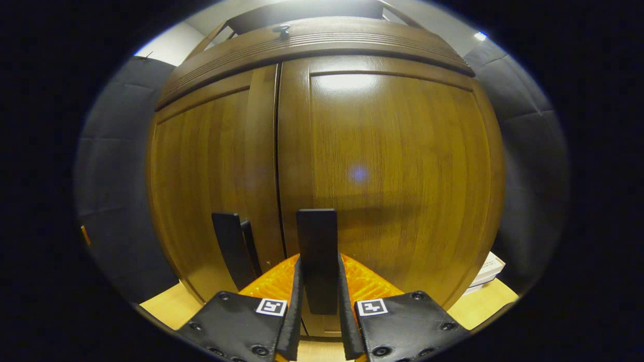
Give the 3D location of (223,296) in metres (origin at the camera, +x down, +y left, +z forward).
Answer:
(0.072, 0.055, 0.058)

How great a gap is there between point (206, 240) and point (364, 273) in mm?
199

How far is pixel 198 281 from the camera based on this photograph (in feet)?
0.588

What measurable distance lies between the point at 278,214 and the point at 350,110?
0.138 meters

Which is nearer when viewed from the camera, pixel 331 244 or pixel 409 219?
pixel 331 244

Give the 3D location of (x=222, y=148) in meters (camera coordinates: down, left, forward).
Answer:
(-0.043, 0.113, 0.162)

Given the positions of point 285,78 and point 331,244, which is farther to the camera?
point 285,78

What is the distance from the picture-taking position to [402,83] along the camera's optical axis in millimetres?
145

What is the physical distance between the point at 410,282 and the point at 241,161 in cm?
26.5

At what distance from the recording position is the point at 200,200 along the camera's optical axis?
167 mm

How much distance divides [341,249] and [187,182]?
212mm

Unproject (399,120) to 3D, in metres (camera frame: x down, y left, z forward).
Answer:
(-0.072, -0.079, 0.149)

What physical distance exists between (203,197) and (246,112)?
0.124 metres

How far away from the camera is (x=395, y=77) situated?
0.478 feet

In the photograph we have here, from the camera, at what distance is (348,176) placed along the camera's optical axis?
0.155m

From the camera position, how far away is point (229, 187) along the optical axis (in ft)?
0.539

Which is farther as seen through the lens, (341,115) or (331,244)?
(341,115)

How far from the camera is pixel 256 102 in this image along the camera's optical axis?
0.154 metres

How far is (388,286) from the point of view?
7.8 cm

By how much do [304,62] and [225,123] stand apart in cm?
12.5

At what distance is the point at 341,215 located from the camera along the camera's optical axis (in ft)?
0.514
